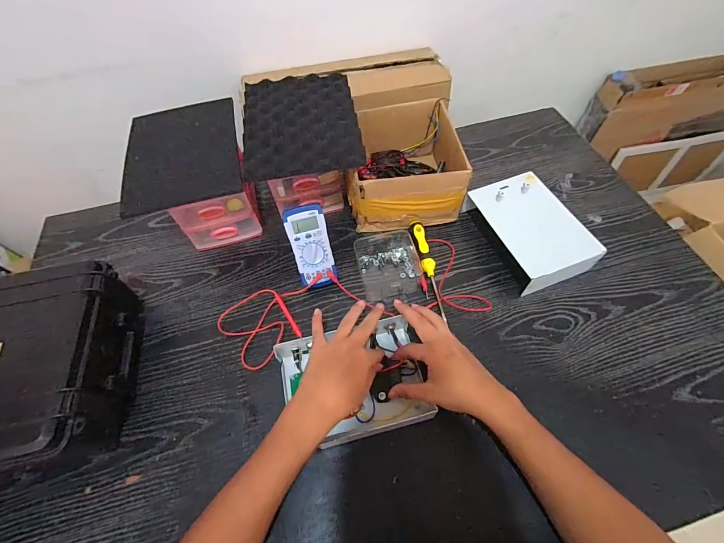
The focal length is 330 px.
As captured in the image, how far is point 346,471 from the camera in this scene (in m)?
0.46

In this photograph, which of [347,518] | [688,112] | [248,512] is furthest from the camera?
[688,112]

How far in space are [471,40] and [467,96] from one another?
0.995 feet

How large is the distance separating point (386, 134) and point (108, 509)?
76.0 cm

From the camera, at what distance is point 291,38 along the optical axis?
1.32 meters

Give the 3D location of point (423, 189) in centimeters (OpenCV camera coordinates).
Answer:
(10.6, -14.1, 56.9)

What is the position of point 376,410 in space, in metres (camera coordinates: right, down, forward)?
(0.021, 0.201, 0.479)

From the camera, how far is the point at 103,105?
1.22 metres

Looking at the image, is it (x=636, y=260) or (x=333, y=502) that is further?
(x=636, y=260)

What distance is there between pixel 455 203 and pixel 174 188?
0.50 m

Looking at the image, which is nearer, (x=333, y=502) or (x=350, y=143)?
(x=333, y=502)

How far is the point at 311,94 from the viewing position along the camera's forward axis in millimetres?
608

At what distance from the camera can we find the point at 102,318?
48.9 cm

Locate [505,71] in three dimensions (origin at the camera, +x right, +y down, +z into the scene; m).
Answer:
(0.883, -1.230, 2.040)

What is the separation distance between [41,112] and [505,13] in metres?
2.21

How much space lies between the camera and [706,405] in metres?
0.48

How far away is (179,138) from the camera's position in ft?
1.98

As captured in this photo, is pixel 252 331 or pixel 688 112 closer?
pixel 252 331

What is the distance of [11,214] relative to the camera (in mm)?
1230

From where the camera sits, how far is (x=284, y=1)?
1236 millimetres

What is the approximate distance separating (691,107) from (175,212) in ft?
6.20

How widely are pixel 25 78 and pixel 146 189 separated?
104.5 cm

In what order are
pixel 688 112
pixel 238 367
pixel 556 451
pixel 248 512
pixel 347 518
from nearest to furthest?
pixel 248 512 < pixel 556 451 < pixel 347 518 < pixel 238 367 < pixel 688 112
